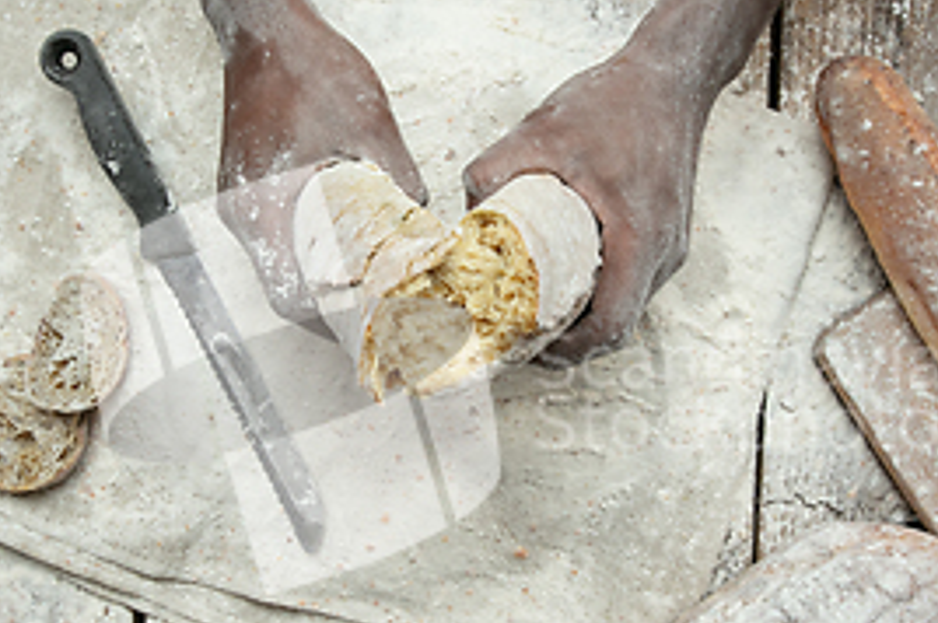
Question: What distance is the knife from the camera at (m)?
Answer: Roughly 0.672 m.

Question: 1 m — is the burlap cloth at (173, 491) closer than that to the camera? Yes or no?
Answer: Yes.

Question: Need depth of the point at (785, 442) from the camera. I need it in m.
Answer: Roughly 0.695 m.

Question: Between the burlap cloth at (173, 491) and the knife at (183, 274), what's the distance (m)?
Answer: Roughly 0.118 m.

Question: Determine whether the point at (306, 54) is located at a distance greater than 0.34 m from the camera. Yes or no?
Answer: Yes.

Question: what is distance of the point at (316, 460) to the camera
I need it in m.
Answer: Roughly 0.681 m.

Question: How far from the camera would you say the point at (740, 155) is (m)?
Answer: Roughly 0.701 m.

